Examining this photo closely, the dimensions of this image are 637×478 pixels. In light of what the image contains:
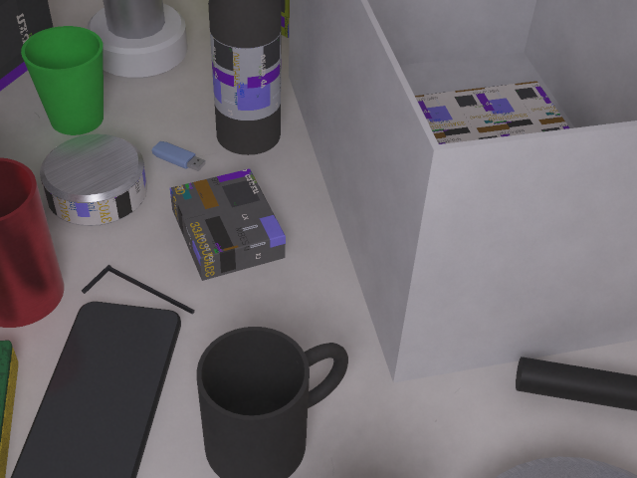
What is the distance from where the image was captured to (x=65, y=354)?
0.618m

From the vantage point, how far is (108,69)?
85.6 centimetres

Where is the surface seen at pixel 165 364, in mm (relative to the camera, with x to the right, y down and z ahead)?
(-109, 90, 615)

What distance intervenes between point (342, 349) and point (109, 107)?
398 mm

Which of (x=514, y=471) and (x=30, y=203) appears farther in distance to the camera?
(x=30, y=203)

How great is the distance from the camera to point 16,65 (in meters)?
0.845

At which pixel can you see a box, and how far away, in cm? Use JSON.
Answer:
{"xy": [227, 224], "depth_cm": 68.6}

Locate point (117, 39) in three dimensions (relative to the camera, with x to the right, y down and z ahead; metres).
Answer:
(-0.197, -0.196, 0.846)

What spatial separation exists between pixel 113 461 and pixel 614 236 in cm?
35.7

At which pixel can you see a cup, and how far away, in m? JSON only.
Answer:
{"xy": [70, 87], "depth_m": 0.750}

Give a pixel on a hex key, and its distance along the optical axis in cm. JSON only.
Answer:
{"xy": [137, 284], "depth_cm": 67.2}

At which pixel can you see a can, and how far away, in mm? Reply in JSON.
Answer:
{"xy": [94, 179], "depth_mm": 705}

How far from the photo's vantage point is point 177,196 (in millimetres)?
706

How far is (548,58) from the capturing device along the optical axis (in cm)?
86.1

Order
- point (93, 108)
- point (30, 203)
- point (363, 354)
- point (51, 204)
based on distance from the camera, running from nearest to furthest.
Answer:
point (30, 203), point (363, 354), point (51, 204), point (93, 108)

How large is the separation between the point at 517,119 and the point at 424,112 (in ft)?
0.281

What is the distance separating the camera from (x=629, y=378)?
0.599 m

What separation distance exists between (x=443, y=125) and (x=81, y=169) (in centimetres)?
32.0

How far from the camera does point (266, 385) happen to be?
58.7 centimetres

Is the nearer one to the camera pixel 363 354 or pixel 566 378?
pixel 566 378

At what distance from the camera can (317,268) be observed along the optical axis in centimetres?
69.4
